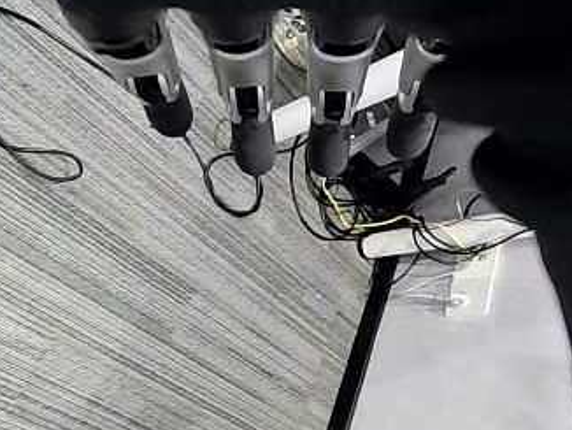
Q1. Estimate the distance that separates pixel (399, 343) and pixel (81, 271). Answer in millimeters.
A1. Roughly 567 millimeters.

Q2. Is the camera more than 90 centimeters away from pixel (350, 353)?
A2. yes

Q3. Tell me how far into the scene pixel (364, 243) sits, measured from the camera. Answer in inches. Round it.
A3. That's 45 inches.

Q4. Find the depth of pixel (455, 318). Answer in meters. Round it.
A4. Estimated at 0.96 meters.

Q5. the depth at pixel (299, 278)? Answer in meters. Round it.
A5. I'd say 1.04 meters.

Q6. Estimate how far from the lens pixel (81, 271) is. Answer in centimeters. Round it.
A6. I'd say 77 centimeters.

